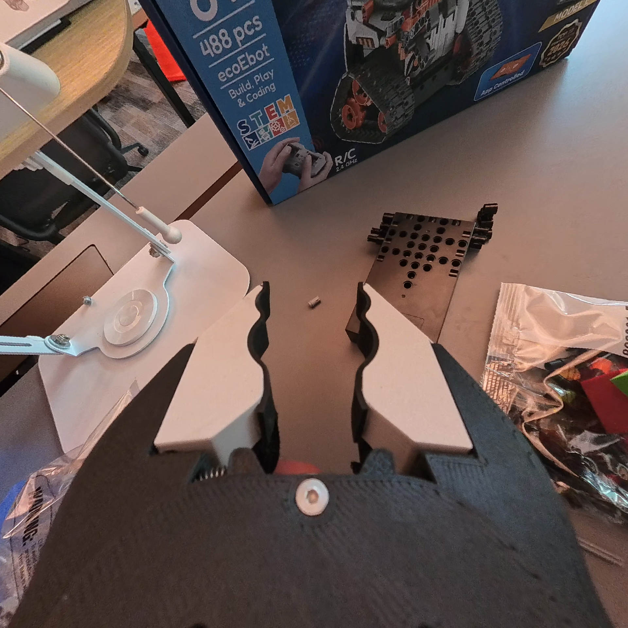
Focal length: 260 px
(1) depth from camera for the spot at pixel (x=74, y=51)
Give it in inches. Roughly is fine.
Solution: ~5 in
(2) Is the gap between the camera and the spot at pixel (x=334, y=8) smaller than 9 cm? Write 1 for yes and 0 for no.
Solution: 0
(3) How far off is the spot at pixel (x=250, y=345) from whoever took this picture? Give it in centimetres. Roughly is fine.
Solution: ~9 cm
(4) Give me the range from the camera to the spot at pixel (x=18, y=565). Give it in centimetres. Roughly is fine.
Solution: ~16 cm
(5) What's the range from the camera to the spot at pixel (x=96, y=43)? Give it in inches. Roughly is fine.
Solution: ~5 in
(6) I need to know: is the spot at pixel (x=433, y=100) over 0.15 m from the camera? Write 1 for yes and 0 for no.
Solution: 1
